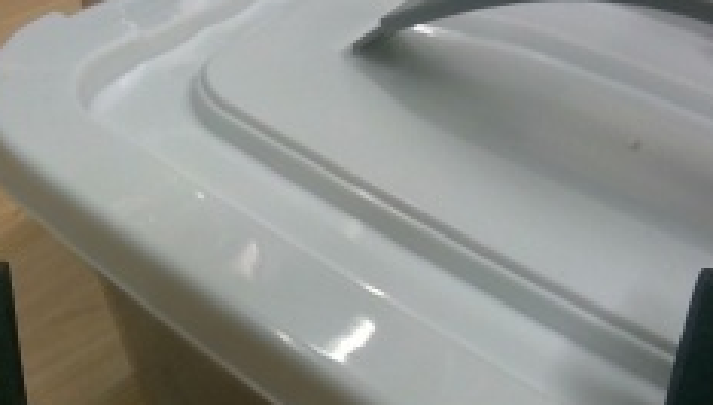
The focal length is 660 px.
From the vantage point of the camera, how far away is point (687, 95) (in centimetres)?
17.7

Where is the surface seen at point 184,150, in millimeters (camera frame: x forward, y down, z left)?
(128, -10, 34)

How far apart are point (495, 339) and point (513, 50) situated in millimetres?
99

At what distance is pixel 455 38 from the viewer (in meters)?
0.180

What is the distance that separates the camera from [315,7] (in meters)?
0.179

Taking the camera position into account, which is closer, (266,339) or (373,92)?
(266,339)

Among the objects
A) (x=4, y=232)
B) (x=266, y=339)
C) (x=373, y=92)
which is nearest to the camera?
(x=266, y=339)

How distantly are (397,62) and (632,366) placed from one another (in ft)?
0.311

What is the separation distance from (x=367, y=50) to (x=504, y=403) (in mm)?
107

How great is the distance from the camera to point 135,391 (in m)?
0.226

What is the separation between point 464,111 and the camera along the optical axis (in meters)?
0.156

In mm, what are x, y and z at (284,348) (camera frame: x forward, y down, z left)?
(87, 20, 10)

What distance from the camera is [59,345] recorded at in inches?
9.17

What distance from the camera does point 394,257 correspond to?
11.4cm

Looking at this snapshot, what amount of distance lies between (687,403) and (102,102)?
0.115 m

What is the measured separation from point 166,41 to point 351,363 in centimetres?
10.1

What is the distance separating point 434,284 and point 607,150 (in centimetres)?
6.4

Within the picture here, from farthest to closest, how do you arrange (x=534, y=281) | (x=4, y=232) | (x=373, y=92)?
(x=4, y=232) → (x=373, y=92) → (x=534, y=281)

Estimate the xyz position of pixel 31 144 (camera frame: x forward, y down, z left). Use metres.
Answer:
(0.123, -0.011, 0.063)

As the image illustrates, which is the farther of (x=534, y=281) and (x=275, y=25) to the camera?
(x=275, y=25)

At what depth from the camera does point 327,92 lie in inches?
5.96

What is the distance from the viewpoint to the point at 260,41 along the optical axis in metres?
0.166

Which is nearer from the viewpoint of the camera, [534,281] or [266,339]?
[266,339]
